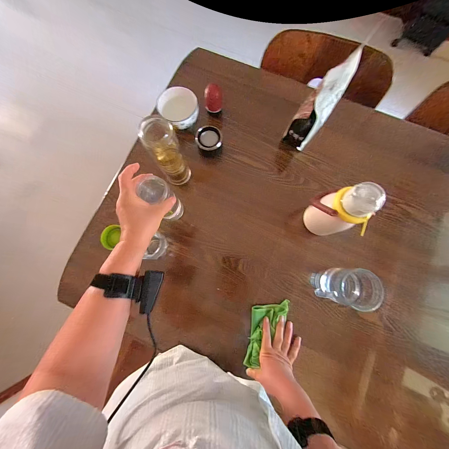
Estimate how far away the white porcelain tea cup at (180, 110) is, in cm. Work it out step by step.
Edge pixels: (179, 86), (179, 129)
Actual size ≈ 12.6 cm
Size in pixels = 129 - 86 = 43 px
Focal length ≈ 200 px
Depth = focal length · actual size / size in pixels = 200 · 12.6 / 43 = 58.6 cm
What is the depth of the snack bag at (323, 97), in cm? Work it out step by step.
Edge pixels: (364, 45), (289, 145)
Actual size ≈ 30.5 cm
Size in pixels = √((364 - 289)² + (145 - 45)²) = 125 px
Depth = focal length · actual size / size in pixels = 200 · 30.5 / 125 = 48.8 cm
